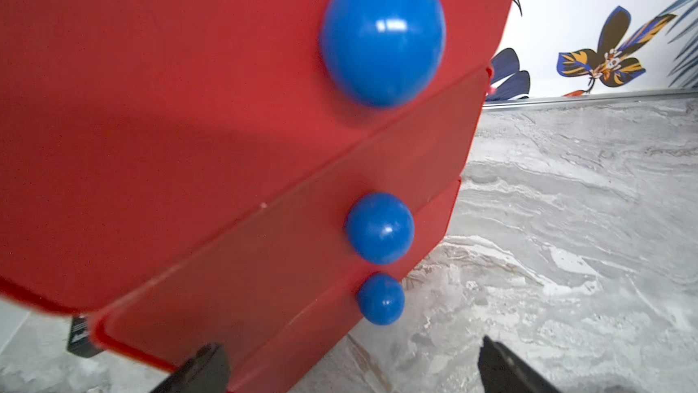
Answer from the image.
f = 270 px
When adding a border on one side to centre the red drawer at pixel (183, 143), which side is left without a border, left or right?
Right
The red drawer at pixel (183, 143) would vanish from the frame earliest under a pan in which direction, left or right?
Right
